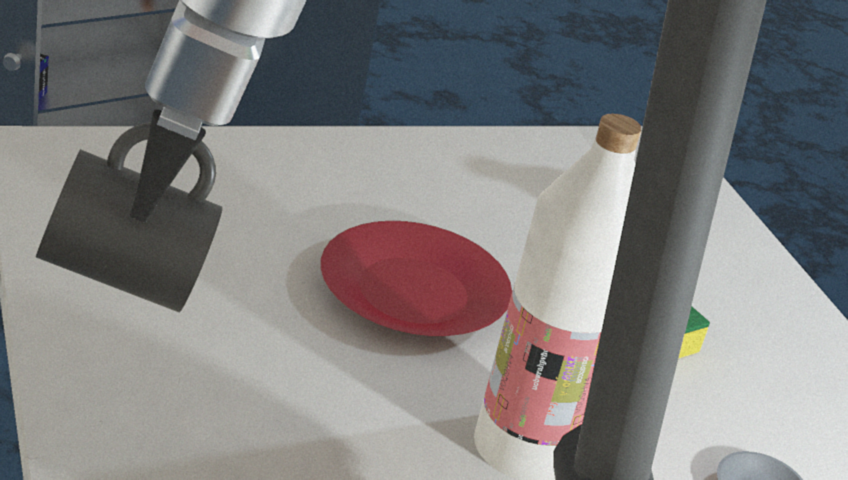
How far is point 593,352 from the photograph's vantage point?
1081mm

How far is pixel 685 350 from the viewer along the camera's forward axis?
1323 millimetres

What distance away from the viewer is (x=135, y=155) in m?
1.448

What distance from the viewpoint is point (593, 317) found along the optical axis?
1059 mm

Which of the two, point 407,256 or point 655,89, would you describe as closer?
point 655,89

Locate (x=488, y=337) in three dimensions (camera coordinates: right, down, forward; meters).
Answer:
(0.059, 0.090, 1.301)

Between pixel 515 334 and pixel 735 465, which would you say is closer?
pixel 515 334

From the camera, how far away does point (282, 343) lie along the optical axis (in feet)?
4.061

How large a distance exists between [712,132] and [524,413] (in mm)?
388

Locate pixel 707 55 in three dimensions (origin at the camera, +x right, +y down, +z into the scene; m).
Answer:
(0.153, -0.099, 0.762)

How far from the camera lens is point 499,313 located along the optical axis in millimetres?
1299

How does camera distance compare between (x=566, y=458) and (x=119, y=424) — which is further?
(x=119, y=424)

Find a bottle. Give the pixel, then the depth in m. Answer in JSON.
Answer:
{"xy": [557, 308], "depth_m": 1.056}

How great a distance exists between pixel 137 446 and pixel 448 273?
386 mm

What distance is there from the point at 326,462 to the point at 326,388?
91 millimetres

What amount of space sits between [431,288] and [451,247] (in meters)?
0.063

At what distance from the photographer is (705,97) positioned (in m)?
0.776

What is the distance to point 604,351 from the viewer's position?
2.932 ft
